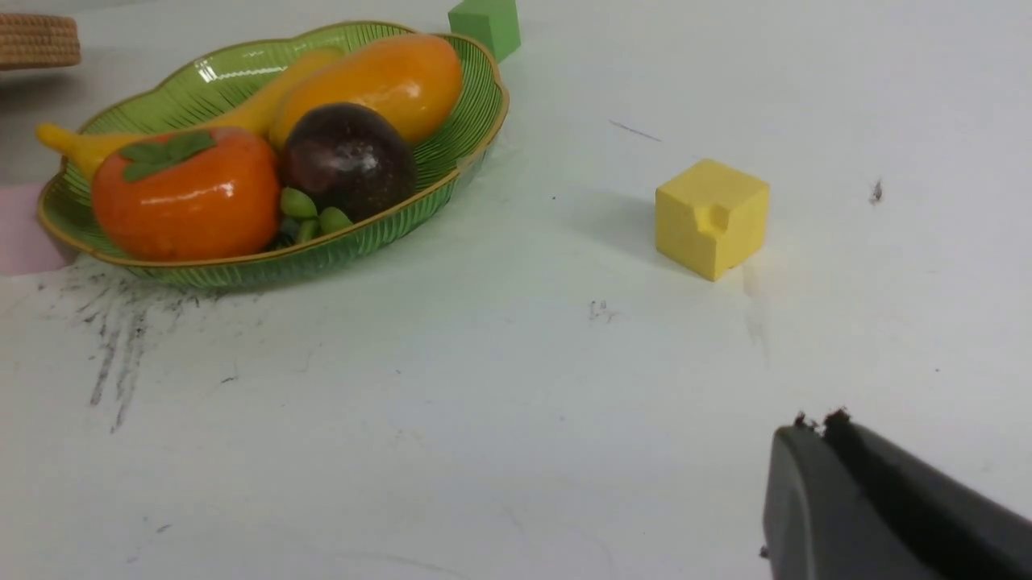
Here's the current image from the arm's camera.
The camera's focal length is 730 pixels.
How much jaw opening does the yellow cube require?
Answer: 5.2 cm.
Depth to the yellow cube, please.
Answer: 30.9 cm.
